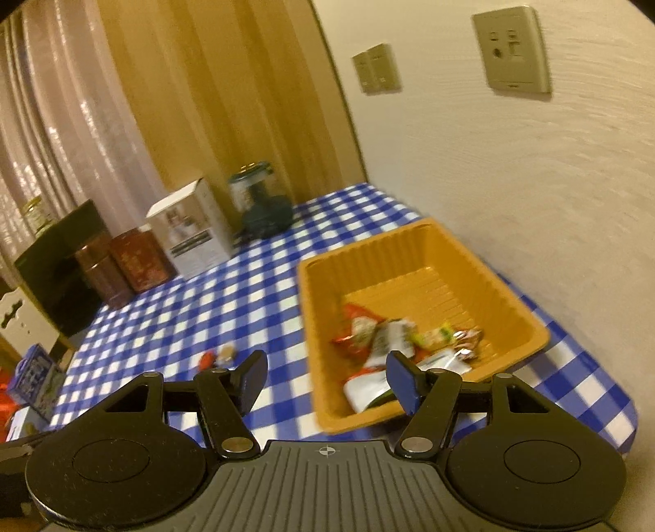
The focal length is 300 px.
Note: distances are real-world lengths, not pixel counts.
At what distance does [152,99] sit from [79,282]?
66.2 centimetres

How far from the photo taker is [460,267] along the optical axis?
34.8cm

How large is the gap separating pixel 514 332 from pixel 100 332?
823 mm

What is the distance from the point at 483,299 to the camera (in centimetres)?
30.6

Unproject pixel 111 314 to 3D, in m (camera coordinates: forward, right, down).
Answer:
(0.667, -0.563, 0.081)

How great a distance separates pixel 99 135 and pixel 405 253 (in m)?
1.65

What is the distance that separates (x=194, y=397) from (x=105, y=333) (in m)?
0.72

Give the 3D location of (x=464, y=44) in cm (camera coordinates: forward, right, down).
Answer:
(23.3, 15.3, -26.2)

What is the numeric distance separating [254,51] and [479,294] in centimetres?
70.0

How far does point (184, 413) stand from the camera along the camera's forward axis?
1.165ft

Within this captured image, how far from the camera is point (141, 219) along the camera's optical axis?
1.47 m

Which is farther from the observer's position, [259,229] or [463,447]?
[259,229]

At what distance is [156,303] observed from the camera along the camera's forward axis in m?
0.64

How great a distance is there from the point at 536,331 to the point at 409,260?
0.24 metres

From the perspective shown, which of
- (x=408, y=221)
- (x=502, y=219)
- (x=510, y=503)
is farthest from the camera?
(x=408, y=221)

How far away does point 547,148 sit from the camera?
8.32 inches

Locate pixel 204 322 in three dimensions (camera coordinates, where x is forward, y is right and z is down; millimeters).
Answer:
(514, -214, 69)

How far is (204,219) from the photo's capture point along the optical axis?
612 mm

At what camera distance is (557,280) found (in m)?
0.27

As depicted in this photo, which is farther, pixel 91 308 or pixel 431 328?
pixel 91 308

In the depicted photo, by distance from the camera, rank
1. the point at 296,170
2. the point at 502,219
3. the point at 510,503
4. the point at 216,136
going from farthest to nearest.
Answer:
1. the point at 296,170
2. the point at 216,136
3. the point at 502,219
4. the point at 510,503

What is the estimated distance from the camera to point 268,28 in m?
0.53

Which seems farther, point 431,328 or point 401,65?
point 401,65
